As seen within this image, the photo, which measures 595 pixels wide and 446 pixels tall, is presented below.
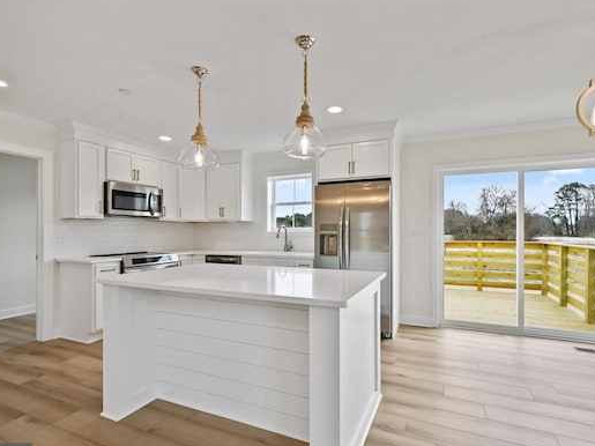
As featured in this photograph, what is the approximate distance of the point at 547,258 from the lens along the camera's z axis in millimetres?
3432

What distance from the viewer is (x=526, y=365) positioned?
2.68 m

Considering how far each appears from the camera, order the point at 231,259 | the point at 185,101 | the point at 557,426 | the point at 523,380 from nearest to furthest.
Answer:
1. the point at 557,426
2. the point at 523,380
3. the point at 185,101
4. the point at 231,259

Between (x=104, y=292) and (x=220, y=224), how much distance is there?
3.28m

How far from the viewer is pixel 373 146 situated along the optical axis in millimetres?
3569

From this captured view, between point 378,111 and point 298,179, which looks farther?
point 298,179

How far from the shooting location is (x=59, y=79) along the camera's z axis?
263 centimetres

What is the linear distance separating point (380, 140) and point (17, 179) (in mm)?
4960

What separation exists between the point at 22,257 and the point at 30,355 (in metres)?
2.15

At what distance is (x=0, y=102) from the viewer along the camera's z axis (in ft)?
10.3

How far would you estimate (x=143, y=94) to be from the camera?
2879 mm

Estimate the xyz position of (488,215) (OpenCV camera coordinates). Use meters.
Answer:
(2.26, -0.09, 3.66)

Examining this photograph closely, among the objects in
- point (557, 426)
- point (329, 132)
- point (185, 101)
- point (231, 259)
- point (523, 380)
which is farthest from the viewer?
point (231, 259)

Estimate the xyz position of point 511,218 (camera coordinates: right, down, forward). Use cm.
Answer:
(248, -5, 356)

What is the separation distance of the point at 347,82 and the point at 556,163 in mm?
2575

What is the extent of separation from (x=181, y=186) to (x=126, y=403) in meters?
3.37

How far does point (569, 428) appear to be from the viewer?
5.98 feet

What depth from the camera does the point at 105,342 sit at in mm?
2126

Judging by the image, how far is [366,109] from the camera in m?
3.07

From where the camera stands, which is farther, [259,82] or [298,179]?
[298,179]

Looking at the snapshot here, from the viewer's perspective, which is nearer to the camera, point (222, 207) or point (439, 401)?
point (439, 401)

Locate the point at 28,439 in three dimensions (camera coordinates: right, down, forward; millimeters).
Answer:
(-1532, 1242, 1986)

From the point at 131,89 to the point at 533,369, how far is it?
13.5ft
